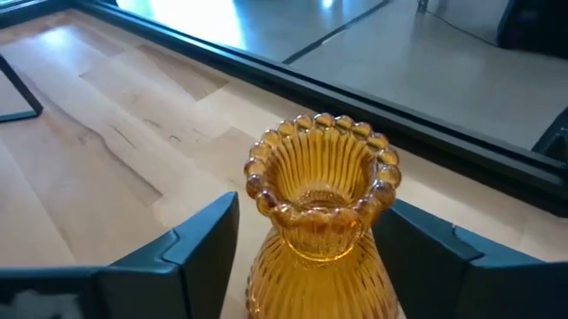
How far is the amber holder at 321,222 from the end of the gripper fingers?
47 millimeters.
